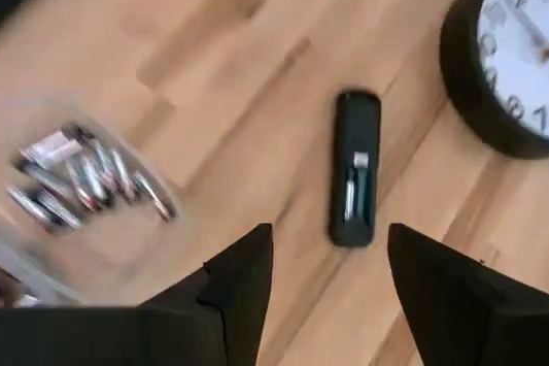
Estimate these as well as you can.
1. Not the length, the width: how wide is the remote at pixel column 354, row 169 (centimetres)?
approx. 4.1 cm
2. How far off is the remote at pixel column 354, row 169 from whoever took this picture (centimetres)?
approx. 30.6 cm
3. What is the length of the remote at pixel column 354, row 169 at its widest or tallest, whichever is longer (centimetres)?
approx. 15.0 cm
